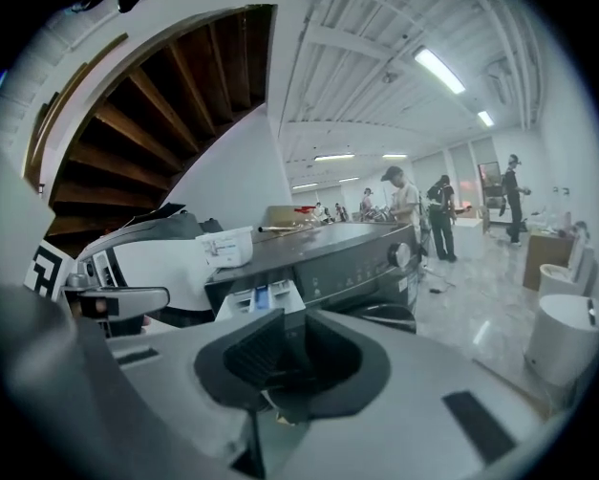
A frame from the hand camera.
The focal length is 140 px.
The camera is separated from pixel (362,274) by 1.0 ft.
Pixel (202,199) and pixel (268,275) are 5.1 ft apart.
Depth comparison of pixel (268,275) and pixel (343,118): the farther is pixel (343,118).
